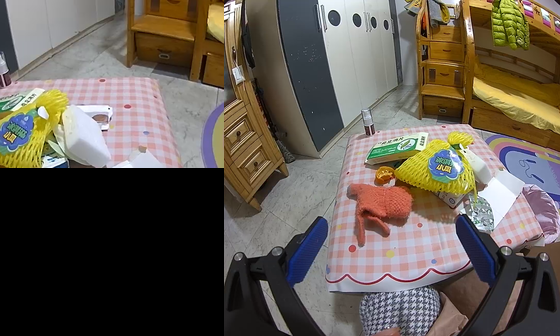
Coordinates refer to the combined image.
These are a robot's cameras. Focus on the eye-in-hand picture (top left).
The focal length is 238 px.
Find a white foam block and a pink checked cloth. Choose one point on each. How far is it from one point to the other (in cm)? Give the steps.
White foam block: at (85, 137), depth: about 33.3 cm
Pink checked cloth: at (149, 104), depth: about 51.7 cm
Gap across the image: about 13.1 cm
Depth gap = 51.7 - 33.3 = 18.4 cm
Straight-line distance = sqrt(gap across the image^2 + depth gap^2) = sqrt(13.1^2 + 18.4^2) = 22.6 cm
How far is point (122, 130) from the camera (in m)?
0.445
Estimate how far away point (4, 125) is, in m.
0.324
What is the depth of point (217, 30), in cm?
116.7
